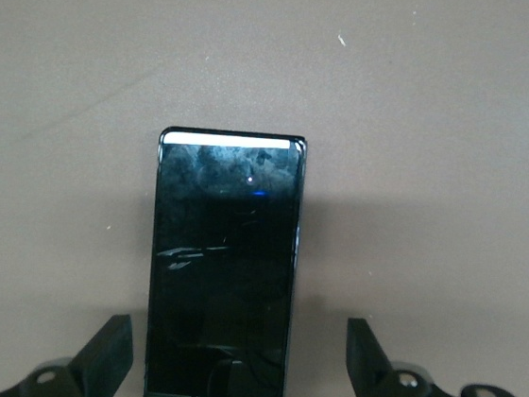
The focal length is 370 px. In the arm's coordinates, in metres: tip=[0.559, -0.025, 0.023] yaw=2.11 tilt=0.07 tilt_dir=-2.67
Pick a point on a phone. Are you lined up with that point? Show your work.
Phone: at (225, 267)
Going straight down, the gripper lands at: (244, 313)
Gap right in the picture ~ -0.009 m
Gap up in the picture ~ 0.023 m
Picture right, in the arm's axes = (cos(yaw), sin(yaw)) = (cos(2.11), sin(2.11)) = (-0.513, 0.858)
Picture up, in the arm's axes = (-sin(yaw), cos(yaw)) = (-0.858, -0.513)
Move = gap right * picture right + gap up * picture up = -0.009 * (-0.513, 0.858) + 0.023 * (-0.858, -0.513) = (-0.015, -0.020) m
Goal = tip + move = (0.559, -0.025) + (-0.015, -0.020) = (0.544, -0.045) m
Length of the move = sqrt((-0.015)**2 + (-0.020)**2) = 0.025 m
Lined up (within 0.02 m)? 0.025 >= 0.02, so no
